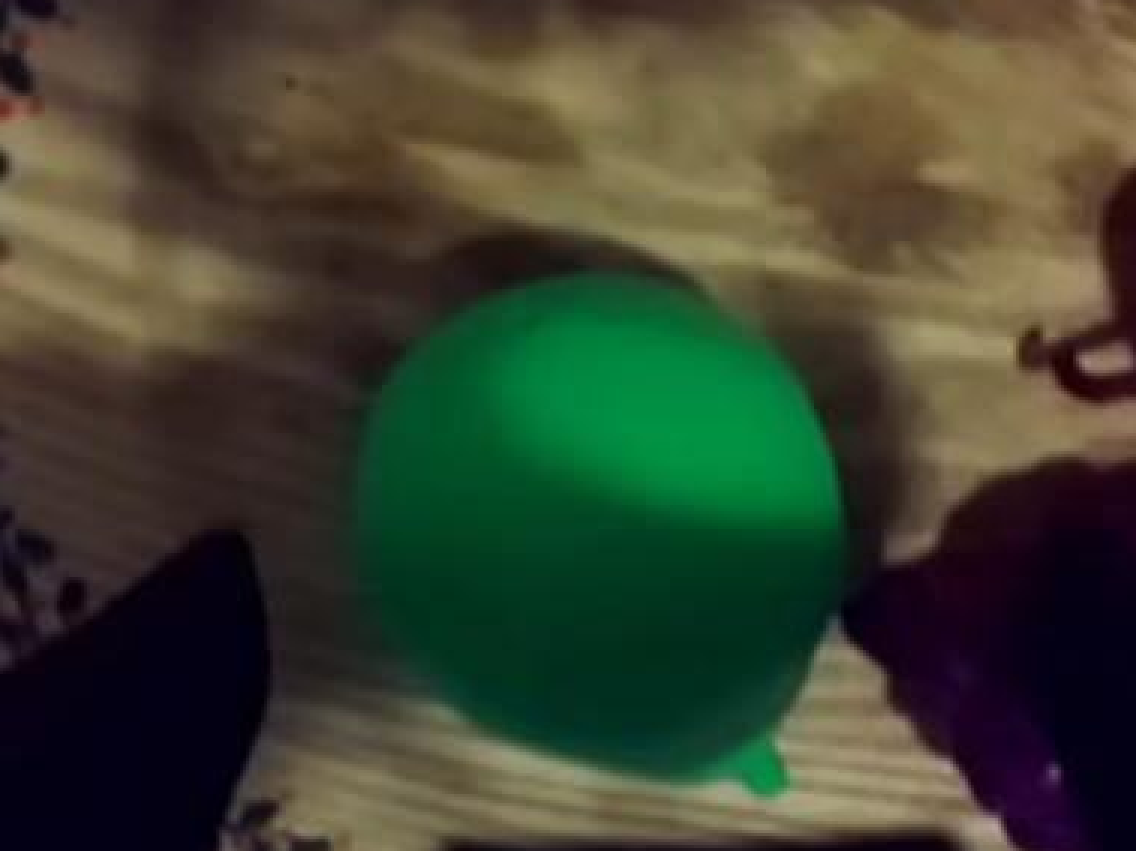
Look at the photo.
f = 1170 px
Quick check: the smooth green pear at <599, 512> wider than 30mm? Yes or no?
yes
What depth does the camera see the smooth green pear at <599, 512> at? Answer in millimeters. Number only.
133
